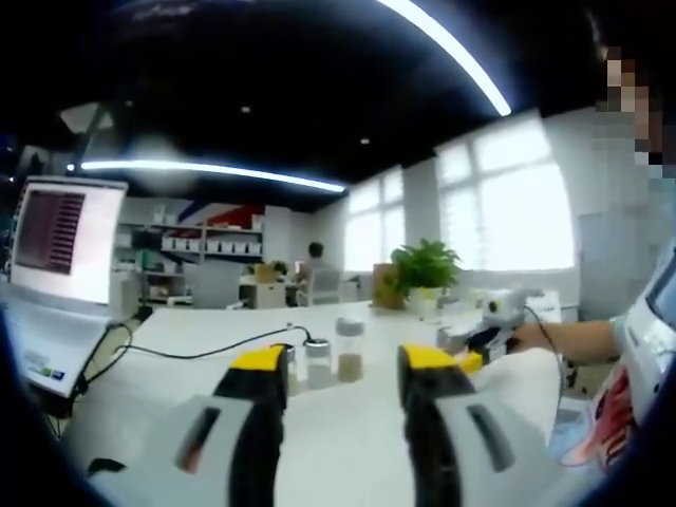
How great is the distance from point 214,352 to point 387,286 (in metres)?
0.85

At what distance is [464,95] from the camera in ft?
5.80

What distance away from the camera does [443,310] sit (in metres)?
1.06

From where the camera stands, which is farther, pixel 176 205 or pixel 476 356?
pixel 176 205

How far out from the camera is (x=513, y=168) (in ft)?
5.98

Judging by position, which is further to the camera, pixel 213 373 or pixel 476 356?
pixel 213 373

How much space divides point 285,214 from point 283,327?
510.1cm

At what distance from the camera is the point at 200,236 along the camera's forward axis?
430.6cm

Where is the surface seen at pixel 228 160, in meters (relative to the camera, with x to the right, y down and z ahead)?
(-1.967, -1.551, 3.166)

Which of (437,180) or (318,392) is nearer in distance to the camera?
(318,392)

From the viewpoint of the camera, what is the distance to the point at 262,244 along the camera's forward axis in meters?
5.03

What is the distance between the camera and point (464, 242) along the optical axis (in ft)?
7.98

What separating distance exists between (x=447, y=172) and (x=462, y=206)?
21.51 inches

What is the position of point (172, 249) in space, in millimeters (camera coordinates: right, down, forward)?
(-3837, -23, 3848)

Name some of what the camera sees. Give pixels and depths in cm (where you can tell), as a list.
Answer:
- monitor [67,238]
- potted plant [425,268]: 99.8 cm
- table [348,444]

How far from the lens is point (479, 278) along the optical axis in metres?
2.20

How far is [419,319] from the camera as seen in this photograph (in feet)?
2.89

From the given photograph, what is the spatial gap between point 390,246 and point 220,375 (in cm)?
342.6
